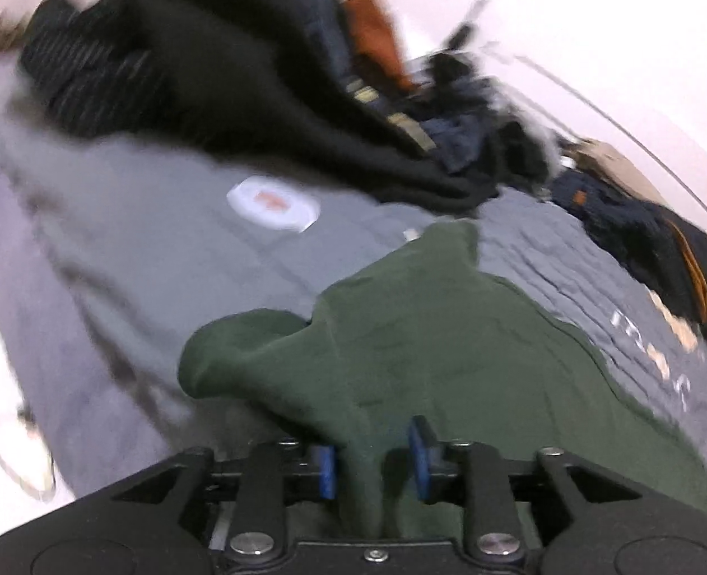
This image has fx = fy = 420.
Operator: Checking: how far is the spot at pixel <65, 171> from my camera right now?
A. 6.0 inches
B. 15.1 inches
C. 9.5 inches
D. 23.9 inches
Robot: C
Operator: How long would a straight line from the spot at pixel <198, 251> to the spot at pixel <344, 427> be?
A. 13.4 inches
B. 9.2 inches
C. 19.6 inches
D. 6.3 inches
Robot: D
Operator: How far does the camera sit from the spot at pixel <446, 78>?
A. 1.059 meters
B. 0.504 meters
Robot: B
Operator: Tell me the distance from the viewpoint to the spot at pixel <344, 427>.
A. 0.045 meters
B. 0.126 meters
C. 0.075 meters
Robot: B
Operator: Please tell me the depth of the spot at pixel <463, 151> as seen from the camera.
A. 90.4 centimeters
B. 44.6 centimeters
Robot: B
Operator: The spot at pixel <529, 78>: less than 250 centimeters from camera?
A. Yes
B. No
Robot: A
